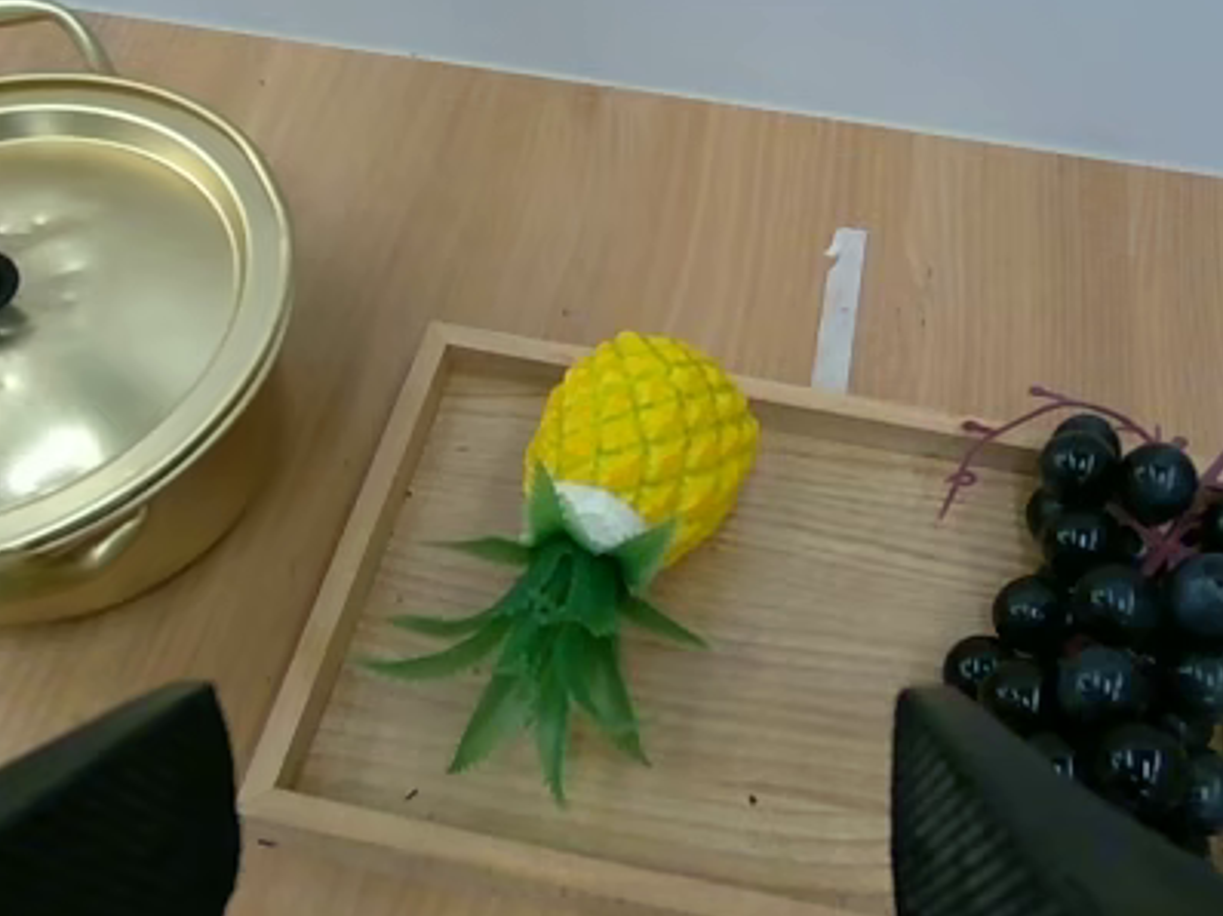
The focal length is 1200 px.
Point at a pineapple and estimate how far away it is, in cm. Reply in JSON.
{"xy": [643, 444], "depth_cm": 31.0}
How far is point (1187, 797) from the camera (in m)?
0.273
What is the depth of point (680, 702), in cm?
33.1
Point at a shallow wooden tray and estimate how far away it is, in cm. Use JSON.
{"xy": [828, 597], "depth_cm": 35.0}
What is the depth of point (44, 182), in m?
0.346
